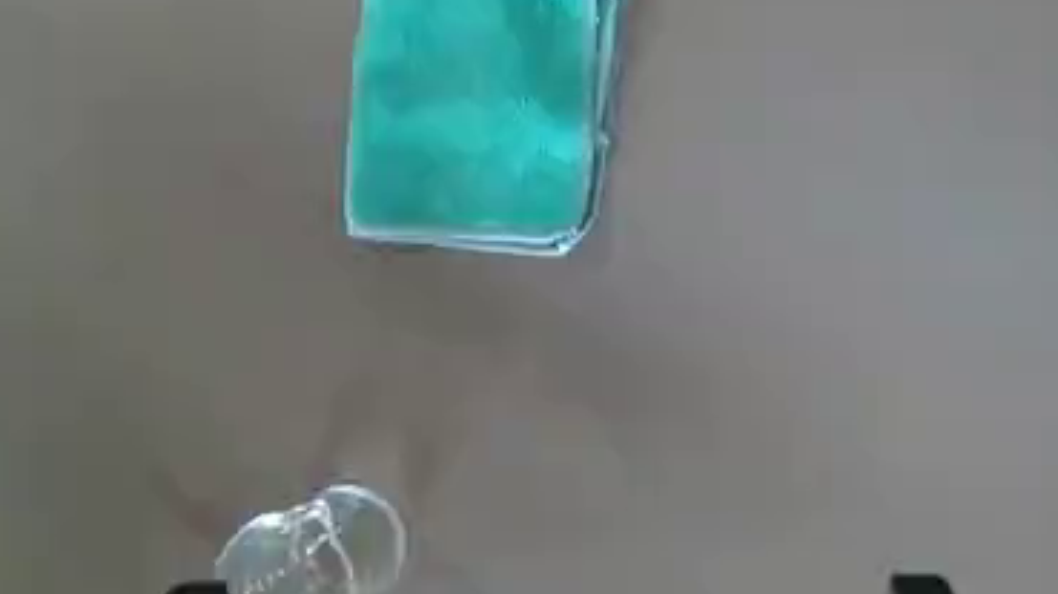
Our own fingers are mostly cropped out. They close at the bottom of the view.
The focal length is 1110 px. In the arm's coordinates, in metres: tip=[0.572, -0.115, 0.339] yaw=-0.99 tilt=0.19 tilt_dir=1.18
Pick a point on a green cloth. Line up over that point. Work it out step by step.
Green cloth: at (480, 78)
Spot straight below the gripper: (700, 351)
Error right in the picture ≈ -0.094 m
Error up in the picture ≈ 0.121 m
Picture right, in the arm's axes = (cos(yaw), sin(yaw)) = (cos(-0.99), sin(-0.99)) = (0.549, -0.836)
Picture up, in the arm's axes = (-sin(yaw), cos(yaw)) = (0.836, 0.549)
Move = error right × picture right + error up × picture up = -0.094 × (0.549, -0.836) + 0.121 × (0.836, 0.549) = (0.050, 0.145) m
Target = tip + move = (0.572, -0.115) + (0.050, 0.145) = (0.622, 0.030) m
Distance to move = √(0.050² + 0.145²) = 0.153 m
Lined up already (within 0.02 m)? 0.153 ≥ 0.02, so no
